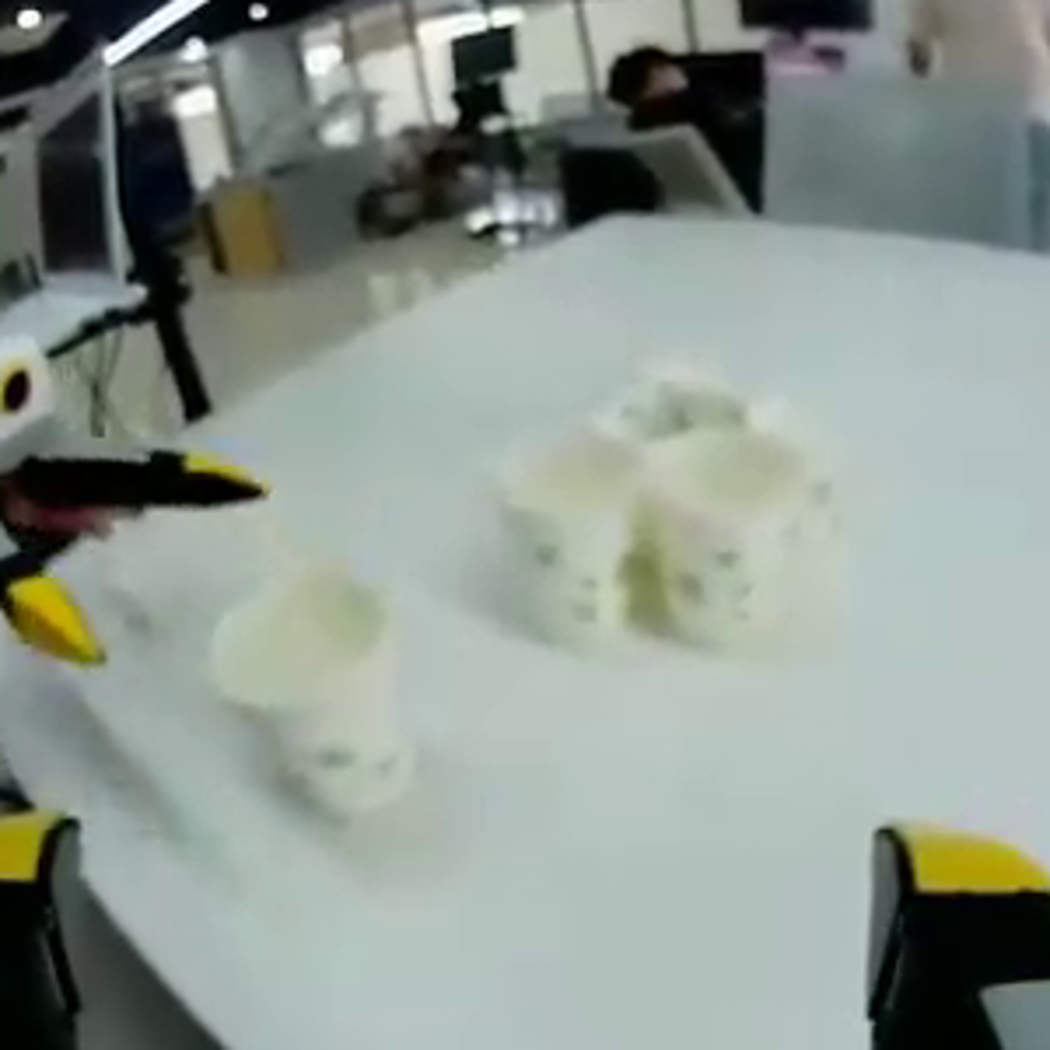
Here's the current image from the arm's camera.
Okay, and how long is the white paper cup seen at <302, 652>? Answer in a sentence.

I make the white paper cup seen at <302, 652> about 10.3 cm.

